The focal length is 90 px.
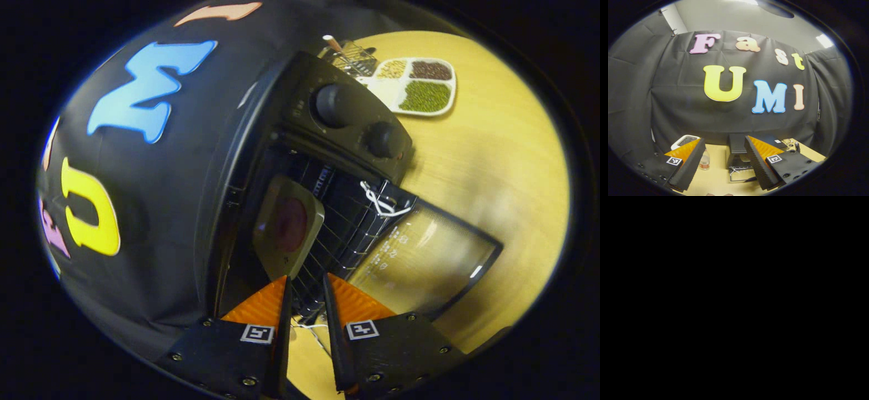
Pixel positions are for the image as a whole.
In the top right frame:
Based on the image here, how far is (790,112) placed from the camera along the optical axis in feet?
2.639

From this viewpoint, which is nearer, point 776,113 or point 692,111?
point 692,111

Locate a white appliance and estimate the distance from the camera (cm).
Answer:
[683,141], 38.7 cm

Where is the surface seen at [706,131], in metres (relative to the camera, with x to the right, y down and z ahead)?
(-0.255, 0.319, 0.643)

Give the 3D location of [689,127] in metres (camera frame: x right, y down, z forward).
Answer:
(-0.404, 0.287, 0.616)

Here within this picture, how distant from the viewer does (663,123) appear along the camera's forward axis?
1.777 feet

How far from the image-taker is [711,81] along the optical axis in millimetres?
671

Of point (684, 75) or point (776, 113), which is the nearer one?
point (684, 75)

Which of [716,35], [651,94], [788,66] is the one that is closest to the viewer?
[651,94]

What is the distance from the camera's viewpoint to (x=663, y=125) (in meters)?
0.541

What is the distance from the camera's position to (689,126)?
614 mm

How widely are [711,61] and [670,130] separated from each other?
2.689 feet

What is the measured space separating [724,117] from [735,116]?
0.308 ft

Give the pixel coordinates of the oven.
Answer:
(737, 155)

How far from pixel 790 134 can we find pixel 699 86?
3.655ft

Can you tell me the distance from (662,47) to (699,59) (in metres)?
0.545

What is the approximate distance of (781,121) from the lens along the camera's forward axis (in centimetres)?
77.2

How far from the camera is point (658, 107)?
20.86 inches

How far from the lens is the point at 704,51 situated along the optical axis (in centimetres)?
68.0

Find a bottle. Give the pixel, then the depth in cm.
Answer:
(704, 162), 30.4 cm
